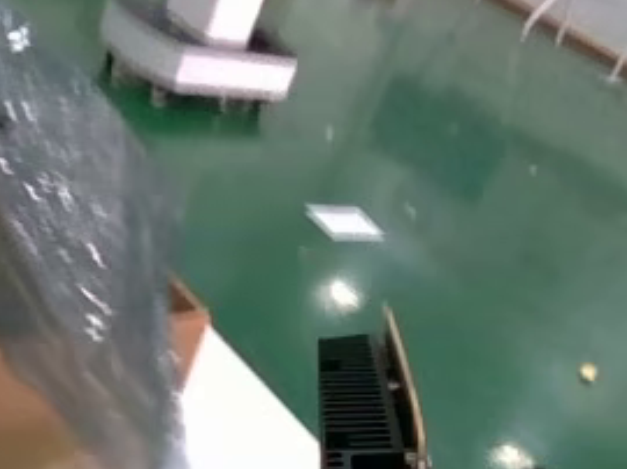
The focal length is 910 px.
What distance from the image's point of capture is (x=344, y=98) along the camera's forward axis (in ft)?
14.294

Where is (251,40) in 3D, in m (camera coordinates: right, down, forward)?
(-0.234, -0.742, 3.595)

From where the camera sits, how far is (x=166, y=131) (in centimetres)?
325.2

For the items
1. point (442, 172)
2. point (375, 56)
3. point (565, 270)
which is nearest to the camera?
point (565, 270)

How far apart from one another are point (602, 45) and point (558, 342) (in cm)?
456.9

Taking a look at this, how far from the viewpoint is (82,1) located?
4141mm

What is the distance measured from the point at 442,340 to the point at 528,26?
16.808 ft

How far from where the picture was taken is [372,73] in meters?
4.883

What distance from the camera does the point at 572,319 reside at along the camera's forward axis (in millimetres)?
3191

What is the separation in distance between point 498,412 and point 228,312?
0.790 m

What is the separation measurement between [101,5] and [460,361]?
97.90 inches

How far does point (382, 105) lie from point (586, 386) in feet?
6.769

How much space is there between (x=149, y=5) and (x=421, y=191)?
4.136ft

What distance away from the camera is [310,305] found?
258.4 centimetres

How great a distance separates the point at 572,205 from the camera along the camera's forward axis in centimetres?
427.4

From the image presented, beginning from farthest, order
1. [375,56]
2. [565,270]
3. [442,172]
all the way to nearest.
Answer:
[375,56] → [442,172] → [565,270]

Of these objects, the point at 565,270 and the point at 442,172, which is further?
the point at 442,172

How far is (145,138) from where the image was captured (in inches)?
123.53

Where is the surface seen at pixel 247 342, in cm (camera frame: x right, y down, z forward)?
(-16.6, 27.6, 230.3)

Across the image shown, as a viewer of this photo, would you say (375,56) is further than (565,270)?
Yes

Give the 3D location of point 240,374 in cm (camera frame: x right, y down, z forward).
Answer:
(-7.1, 13.7, 88.1)

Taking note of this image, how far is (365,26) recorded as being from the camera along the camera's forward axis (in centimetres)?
566.3
